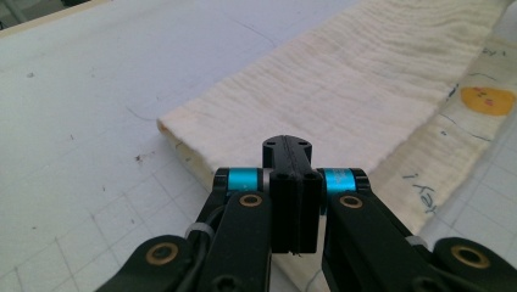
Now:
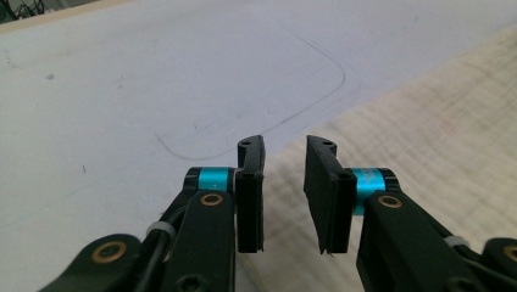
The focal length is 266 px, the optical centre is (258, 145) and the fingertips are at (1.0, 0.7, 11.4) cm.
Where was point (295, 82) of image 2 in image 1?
[235, 56]
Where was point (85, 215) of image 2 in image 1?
[78, 166]
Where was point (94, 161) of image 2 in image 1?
[79, 130]
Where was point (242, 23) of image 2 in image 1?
[192, 16]
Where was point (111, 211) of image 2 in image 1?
[98, 161]
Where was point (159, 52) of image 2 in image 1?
[122, 47]
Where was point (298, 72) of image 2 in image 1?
[238, 49]
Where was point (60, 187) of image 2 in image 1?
[55, 151]
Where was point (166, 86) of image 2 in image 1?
[131, 72]
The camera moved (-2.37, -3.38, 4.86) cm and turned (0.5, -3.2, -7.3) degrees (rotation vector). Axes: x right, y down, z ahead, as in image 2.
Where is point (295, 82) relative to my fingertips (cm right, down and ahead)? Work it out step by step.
Match in image 1: (235, 56)
Lens distortion: small
Corrected for the turn = (235, 56) rotated by (-0.5, 3.2, 7.3) degrees = (261, 58)
Parallax in x = 261 − 295 = -34 px
Pixels from centre = 261 − 258 = 3 px
Depth = (focal length × move right − pixels from centre × move ahead) ÷ parallax = (266 × (-2.37) − 3 × 4.86) ÷ (-34) = (-630.42 − 14.58) ÷ (-34) = -645 ÷ (-34) = 19.0 cm
Right of the camera = (x − centre x) × depth ÷ focal length = (295 − 258) × 19.0 ÷ 266 = 2.6 cm
Down from the camera = (y − centre y) × depth ÷ focal length = (82 − 145) × 19.0 ÷ 266 = -4.5 cm
From the fingertips = (right, down, depth) − fingertips = (2.6, -4.5, 19.0) − (1.0, 0.7, 11.4) = (1.6, -5.2, 7.6) cm
Between the fingers? no
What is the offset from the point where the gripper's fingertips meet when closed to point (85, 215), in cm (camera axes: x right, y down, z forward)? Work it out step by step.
Match in image 1: (78, 166)
Lens distortion: small
Corrected for the turn = (78, 166) rotated by (-0.5, 3.2, 7.3) degrees = (98, 146)
Parallax in y = 146 − 215 = -69 px
Pixels from centre = 146 − 145 = 1 px
Depth = (focal length × move down − pixels from centre × move ahead) ÷ parallax = (266 × (-3.38) − 1 × 4.86) ÷ (-69) = (-899.08 − 4.86) ÷ (-69) = -903.94 ÷ (-69) = 13.1 cm
Right of the camera = (x − centre x) × depth ÷ focal length = (85 − 258) × 13.1 ÷ 266 = -8.5 cm
Down from the camera = (y − centre y) × depth ÷ focal length = (215 − 145) × 13.1 ÷ 266 = 3.4 cm
From the fingertips = (right, down, depth) − fingertips = (-8.5, 3.4, 13.1) − (1.0, 0.7, 11.4) = (-9.5, 2.7, 1.7) cm
Between the fingers? no
